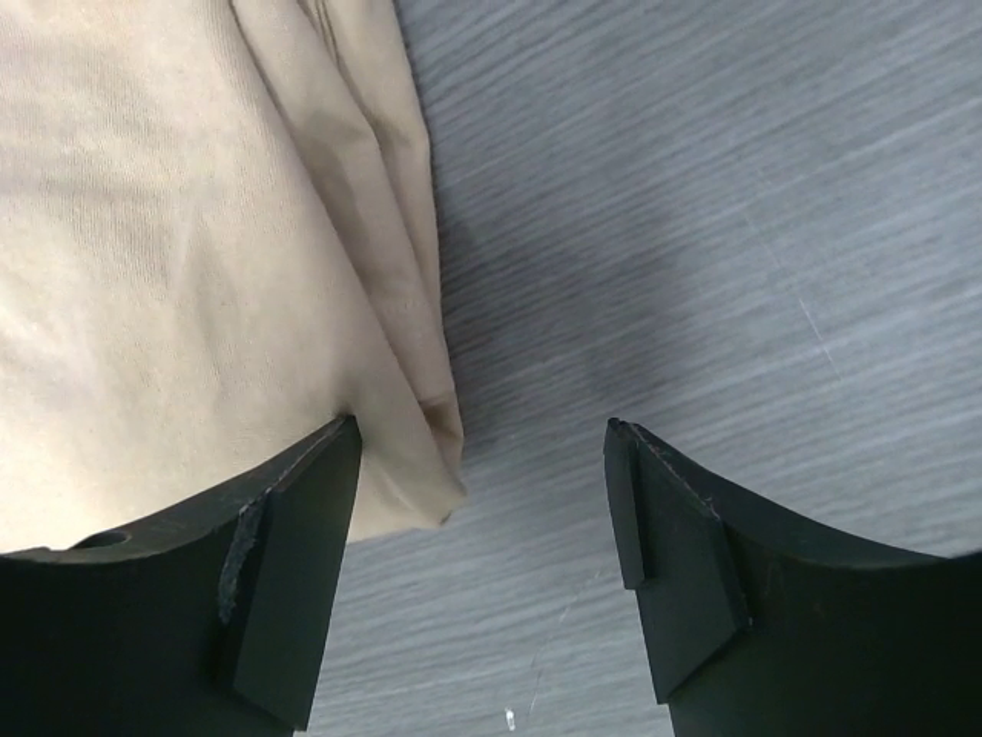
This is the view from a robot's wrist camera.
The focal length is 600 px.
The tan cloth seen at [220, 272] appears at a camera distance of 13.1 cm.
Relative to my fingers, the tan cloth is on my left.
